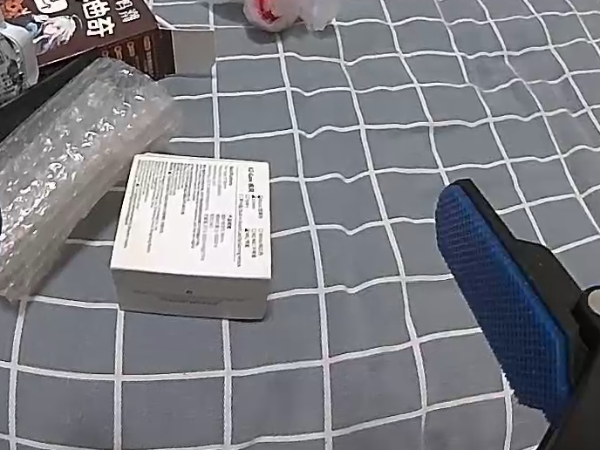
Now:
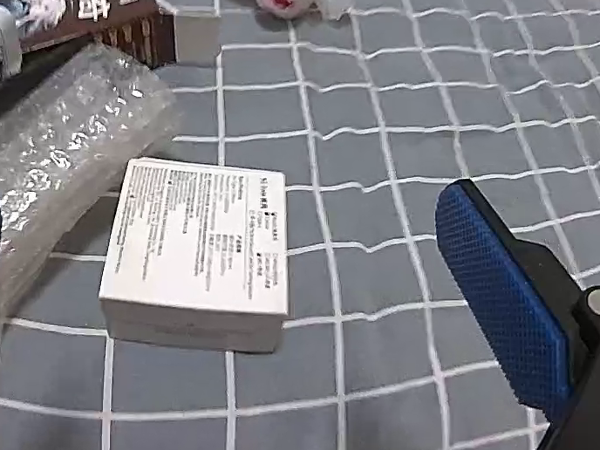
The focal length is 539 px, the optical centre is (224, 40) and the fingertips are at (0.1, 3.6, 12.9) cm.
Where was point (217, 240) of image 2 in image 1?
[210, 219]
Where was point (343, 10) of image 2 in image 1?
[326, 22]
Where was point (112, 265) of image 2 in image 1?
[121, 241]
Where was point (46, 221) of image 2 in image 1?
[64, 208]
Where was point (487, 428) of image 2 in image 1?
[464, 391]
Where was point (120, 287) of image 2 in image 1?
[128, 259]
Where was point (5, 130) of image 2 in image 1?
[26, 132]
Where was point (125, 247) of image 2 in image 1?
[132, 226]
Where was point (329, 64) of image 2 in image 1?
[314, 71]
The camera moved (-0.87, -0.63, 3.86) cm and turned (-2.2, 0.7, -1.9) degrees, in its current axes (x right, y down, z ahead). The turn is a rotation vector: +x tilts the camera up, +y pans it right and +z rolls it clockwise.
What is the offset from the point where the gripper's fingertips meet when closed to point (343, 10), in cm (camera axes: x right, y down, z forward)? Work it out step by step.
In image 1: (326, 22)
Lens distortion: small
Without the rotation = (326, 22) rotated by (2.2, -0.7, 1.9) degrees = (320, 5)
Disparity in x = 320 - 343 = -23 px
Pixels from centre = 320 - 224 = 96 px
Depth = (focal length · move right - pixels from centre · move ahead) / disparity = (539 · (-0.87) - 96 · 3.86) / (-23) = (-468.93 - 370.56) / (-23) = -839.49 / (-23) = 36.5 cm
Right of the camera ≈ 8.2 cm
Down from the camera ≈ -2.1 cm
From the fingertips = (right, down, depth) - fingertips = (8.2, -2.1, 36.5) - (0.1, 3.6, 12.9) = (8.1, -5.7, 23.6) cm
Between the fingers? no
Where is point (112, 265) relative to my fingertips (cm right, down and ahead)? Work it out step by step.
In image 1: (121, 241)
Lens distortion: too large to triangulate
Depth by eye ≈ 18.7 cm
Right of the camera ≈ -4.2 cm
Down from the camera ≈ 8.5 cm
From the fingertips = (right, down, depth) - fingertips = (-4.2, 8.5, 18.7) - (0.1, 3.6, 12.9) = (-4.3, 4.9, 5.8) cm
Between the fingers? no
